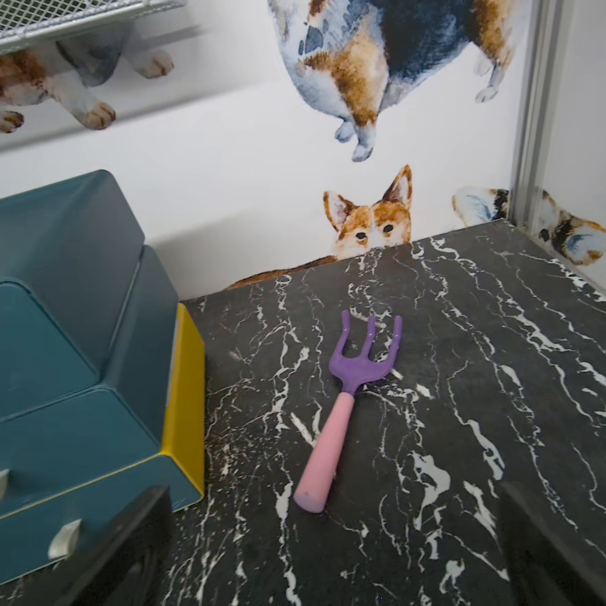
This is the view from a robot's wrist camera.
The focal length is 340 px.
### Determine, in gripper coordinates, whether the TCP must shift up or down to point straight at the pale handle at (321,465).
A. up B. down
B

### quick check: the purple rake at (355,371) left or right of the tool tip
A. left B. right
B

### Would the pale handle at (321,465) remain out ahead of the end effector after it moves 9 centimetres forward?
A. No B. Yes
B

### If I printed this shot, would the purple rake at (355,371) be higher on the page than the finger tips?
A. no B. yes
B

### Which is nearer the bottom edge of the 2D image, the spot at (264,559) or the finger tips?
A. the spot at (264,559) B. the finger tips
A

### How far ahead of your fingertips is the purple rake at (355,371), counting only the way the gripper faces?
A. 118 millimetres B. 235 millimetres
B

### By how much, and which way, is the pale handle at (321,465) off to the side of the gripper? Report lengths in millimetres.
left by 13 millimetres

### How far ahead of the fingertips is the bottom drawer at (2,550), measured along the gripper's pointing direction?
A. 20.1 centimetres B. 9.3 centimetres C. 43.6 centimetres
B

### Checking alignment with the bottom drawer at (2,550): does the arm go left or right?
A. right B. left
B

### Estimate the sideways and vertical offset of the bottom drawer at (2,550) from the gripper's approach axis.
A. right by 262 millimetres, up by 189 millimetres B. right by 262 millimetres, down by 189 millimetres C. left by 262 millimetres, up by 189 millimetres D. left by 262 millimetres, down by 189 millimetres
D

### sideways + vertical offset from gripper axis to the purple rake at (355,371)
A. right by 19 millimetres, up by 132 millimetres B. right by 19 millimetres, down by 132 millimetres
B

